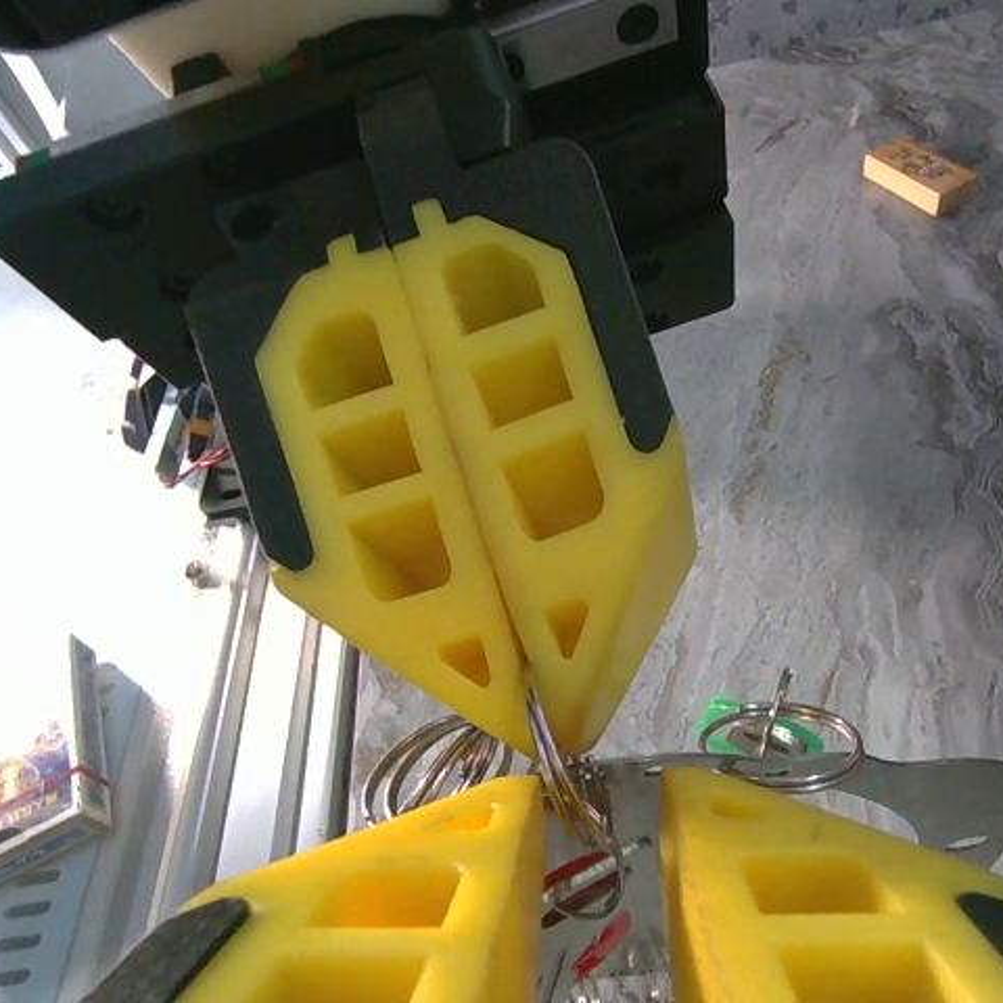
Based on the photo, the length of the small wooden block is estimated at 0.061 metres.
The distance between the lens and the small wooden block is 0.458 metres.
